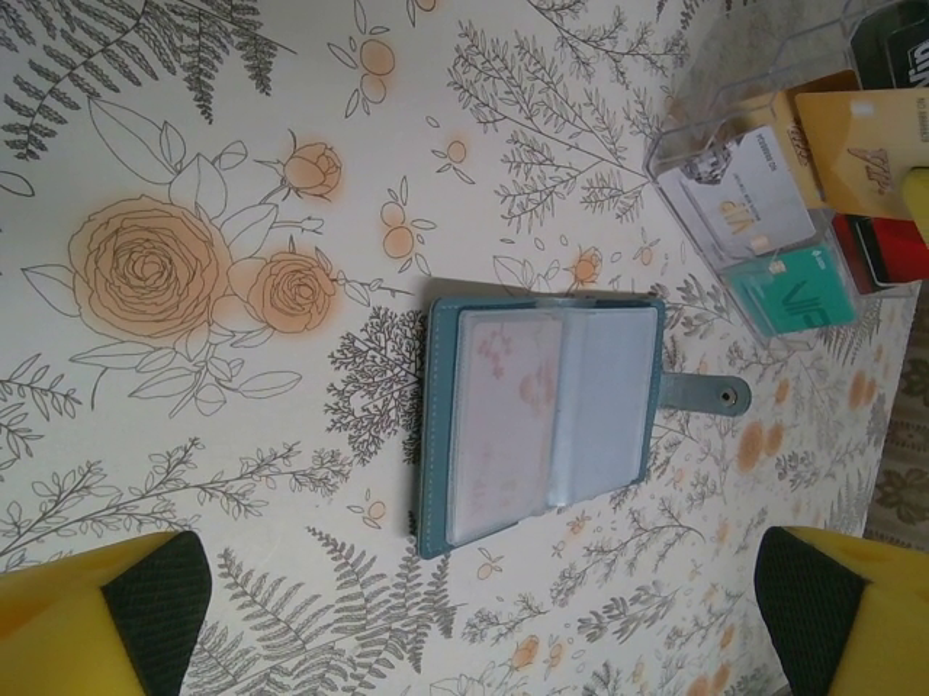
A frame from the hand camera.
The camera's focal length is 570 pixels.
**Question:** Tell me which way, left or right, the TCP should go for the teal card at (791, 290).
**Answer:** Right

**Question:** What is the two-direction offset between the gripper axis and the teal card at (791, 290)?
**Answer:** Right by 7.7 in / down by 1.9 in

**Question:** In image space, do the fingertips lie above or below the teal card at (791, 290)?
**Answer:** Below

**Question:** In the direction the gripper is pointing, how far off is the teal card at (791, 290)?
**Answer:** 10.2 in

